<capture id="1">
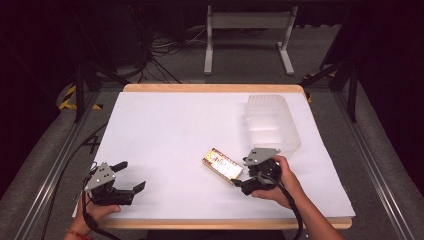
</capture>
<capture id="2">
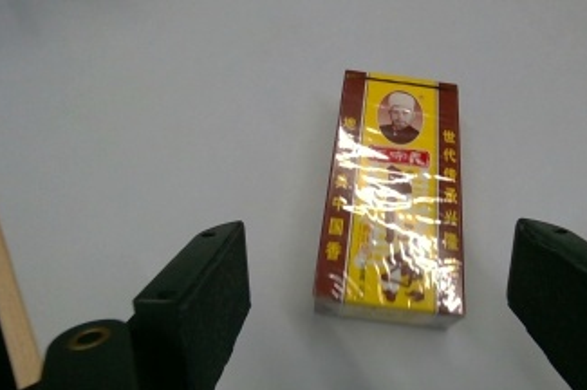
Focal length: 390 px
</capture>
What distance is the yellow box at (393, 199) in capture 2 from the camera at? Approx. 6.6 in.
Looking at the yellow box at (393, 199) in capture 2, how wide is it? Approx. 2.3 in.
